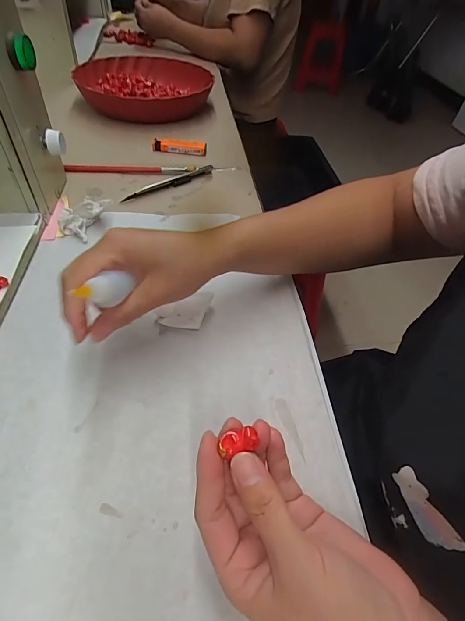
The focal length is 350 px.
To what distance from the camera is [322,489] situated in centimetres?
22.6

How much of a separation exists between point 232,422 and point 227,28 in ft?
3.251

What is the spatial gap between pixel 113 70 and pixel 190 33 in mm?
356

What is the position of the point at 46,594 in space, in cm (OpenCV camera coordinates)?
(-9.7, 14.8, 18.1)

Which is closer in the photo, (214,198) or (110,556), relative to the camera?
(110,556)

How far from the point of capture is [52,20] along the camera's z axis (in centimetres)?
63.4

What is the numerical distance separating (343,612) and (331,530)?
0.153 ft

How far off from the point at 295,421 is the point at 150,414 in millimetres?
104

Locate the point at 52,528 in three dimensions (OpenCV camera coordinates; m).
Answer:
(-0.103, 0.125, 0.200)

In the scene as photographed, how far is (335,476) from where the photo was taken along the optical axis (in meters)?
0.231

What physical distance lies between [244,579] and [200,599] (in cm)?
4.3

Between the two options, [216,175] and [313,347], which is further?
[216,175]

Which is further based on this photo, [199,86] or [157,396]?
[199,86]

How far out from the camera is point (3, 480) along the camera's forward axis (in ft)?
0.706

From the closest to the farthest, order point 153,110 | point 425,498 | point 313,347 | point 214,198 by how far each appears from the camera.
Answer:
point 425,498 < point 313,347 < point 214,198 < point 153,110

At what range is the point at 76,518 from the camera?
20.4 centimetres

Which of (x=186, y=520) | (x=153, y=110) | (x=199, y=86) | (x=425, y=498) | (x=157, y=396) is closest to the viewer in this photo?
(x=425, y=498)

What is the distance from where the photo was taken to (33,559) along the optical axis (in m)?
0.190

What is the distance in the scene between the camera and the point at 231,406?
0.851ft

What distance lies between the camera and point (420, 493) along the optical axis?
0.179 m

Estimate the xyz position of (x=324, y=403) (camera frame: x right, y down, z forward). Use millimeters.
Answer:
(69, 70, 262)

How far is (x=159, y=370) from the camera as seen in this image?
0.275 m

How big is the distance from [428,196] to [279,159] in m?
0.829
